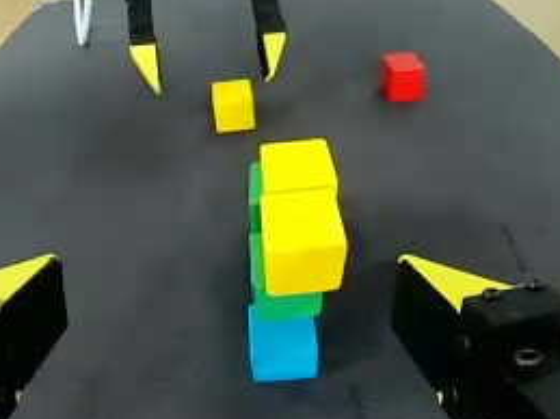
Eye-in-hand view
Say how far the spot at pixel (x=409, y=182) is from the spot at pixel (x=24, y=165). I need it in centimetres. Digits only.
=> 29.9
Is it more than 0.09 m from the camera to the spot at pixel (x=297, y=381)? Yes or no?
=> yes
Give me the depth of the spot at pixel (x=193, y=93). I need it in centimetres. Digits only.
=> 39.7
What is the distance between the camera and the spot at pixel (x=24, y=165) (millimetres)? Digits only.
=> 334
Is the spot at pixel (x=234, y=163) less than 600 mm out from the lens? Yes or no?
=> yes
